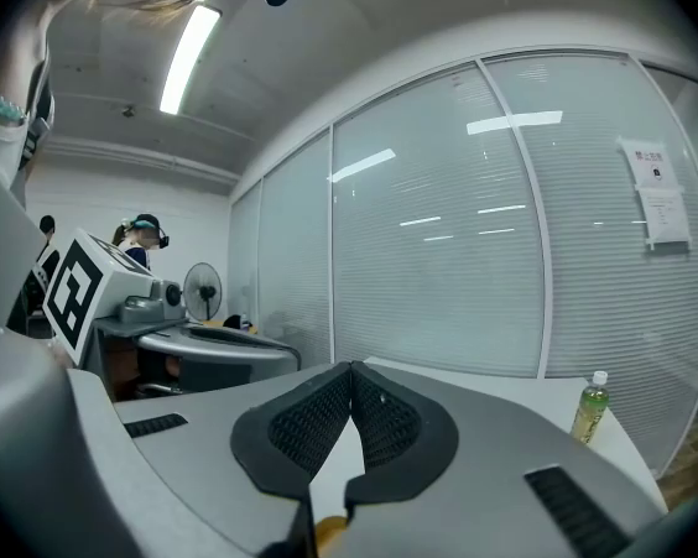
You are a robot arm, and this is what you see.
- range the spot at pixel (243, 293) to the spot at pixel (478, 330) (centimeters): 220.0
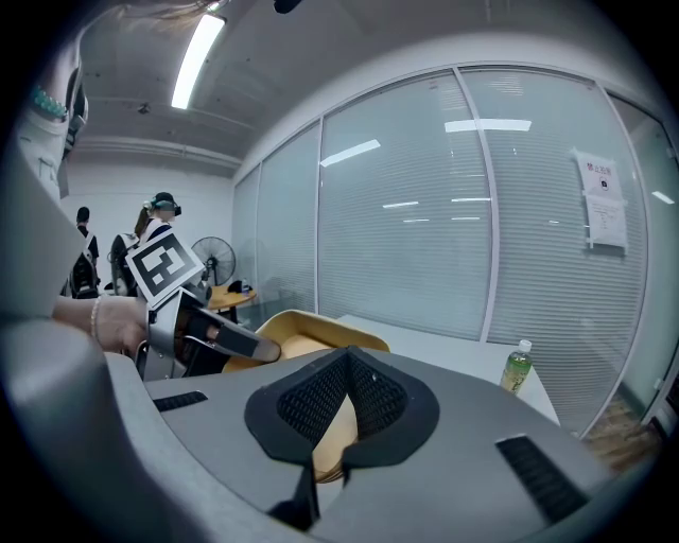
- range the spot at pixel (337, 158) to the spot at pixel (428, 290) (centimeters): 105.7
